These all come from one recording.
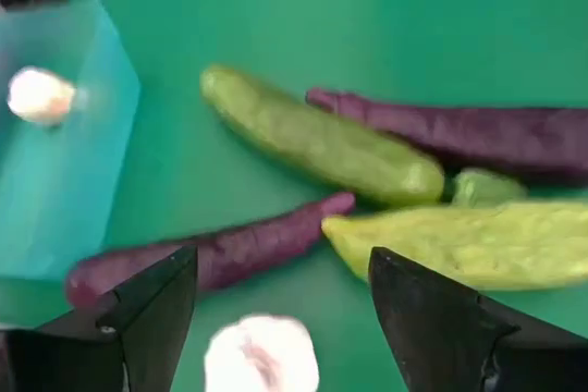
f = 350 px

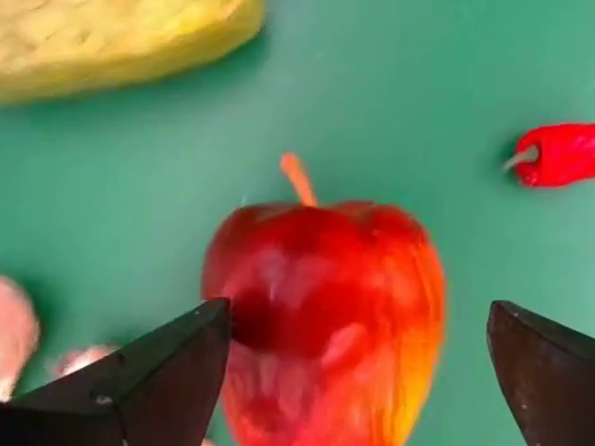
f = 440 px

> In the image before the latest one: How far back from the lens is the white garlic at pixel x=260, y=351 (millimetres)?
164mm
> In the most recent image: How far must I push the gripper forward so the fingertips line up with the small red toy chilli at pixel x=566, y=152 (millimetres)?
72mm
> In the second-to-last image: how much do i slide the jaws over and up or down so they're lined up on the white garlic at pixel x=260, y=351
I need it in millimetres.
7mm left, 67mm down
